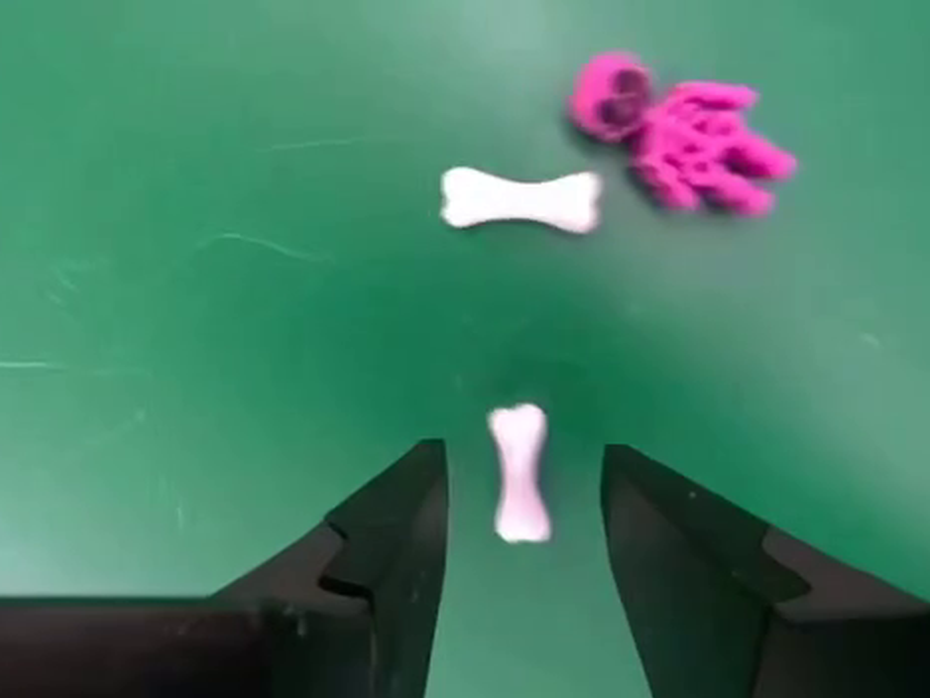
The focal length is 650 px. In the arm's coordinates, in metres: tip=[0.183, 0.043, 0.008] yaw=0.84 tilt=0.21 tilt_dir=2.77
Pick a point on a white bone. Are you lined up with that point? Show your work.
White bone: at (520, 472)
Where the gripper would land: (533, 461)
Offset right in the image ≈ -0.002 m
Offset up in the image ≈ -0.002 m
Image right, in the arm's axes = (cos(yaw), sin(yaw)) = (cos(0.84), sin(0.84)) = (0.667, 0.745)
Image up, in the arm's axes = (-sin(yaw), cos(yaw)) = (-0.745, 0.667)
Move = offset right × image right + offset up × image up = -0.002 × (0.667, 0.745) + (-0.002) × (-0.745, 0.667) = (0.000, -0.003) m
New position = tip + move = (0.183, 0.043) + (0.000, -0.003) = (0.183, 0.040) m
Distance to move = √(0.000² + (-0.003)²) = 0.003 m
Lined up (within 0.02 m)? 0.003 < 0.02, so yes
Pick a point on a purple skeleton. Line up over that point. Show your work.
Purple skeleton: at (681, 135)
Where the gripper would land: (533, 461)
Offset right in the image ≈ 0.021 m
Offset up in the image ≈ 0.053 m
Image right, in the arm's axes = (cos(yaw), sin(yaw)) = (cos(0.84), sin(0.84)) = (0.667, 0.745)
Image up, in the arm's axes = (-sin(yaw), cos(yaw)) = (-0.745, 0.667)
Move = offset right × image right + offset up × image up = 0.021 × (0.667, 0.745) + 0.053 × (-0.745, 0.667) = (-0.025, 0.051) m
New position = tip + move = (0.183, 0.043) + (-0.025, 0.051) = (0.158, 0.094) m
Distance to move = √((-0.025)² + 0.051²) = 0.057 m
Lined up already (within 0.02 m)? 0.057 ≥ 0.02, so no
